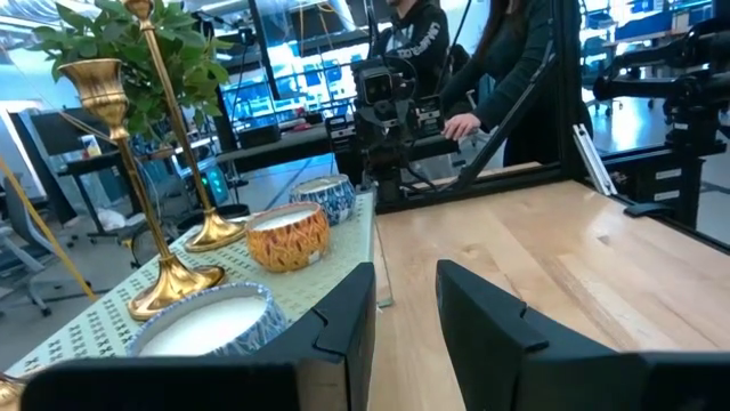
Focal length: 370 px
| lateral correction for the blue-and-white bowl seen at 327,190 | left |
| range to the orange patterned candle cup seen at 288,239 from gripper tips (inches) | 6 |
| the blue-and-white bowl seen at 327,190 distance to camera (inches) | 13 |
